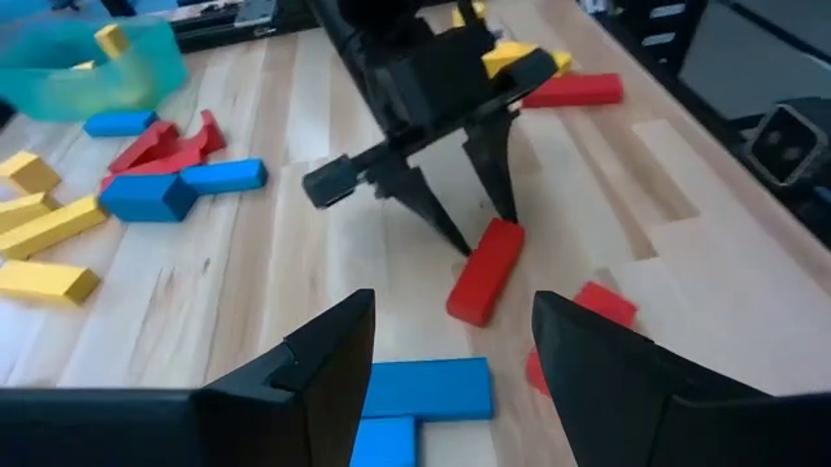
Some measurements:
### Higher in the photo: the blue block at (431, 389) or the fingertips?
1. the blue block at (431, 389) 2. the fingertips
2

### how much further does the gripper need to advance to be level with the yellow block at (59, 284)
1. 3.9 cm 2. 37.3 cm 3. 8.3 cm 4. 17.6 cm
4

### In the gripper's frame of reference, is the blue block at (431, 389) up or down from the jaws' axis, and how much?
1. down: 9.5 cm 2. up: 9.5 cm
1

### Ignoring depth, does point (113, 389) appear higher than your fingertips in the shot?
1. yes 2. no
2

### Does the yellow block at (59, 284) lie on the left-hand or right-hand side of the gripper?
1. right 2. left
2

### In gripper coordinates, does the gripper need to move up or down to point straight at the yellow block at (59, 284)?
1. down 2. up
1

